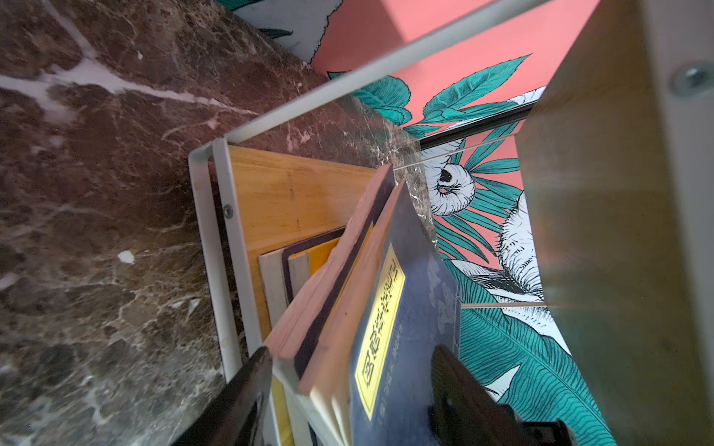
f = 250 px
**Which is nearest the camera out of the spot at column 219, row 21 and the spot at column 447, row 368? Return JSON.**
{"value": "spot at column 447, row 368"}

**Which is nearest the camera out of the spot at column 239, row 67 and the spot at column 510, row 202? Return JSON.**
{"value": "spot at column 239, row 67"}

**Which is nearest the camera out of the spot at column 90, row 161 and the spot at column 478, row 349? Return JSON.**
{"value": "spot at column 90, row 161"}

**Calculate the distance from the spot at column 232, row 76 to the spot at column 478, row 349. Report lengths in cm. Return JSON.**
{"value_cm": 94.3}

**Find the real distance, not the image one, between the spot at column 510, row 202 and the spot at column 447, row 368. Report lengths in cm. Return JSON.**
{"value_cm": 79.9}

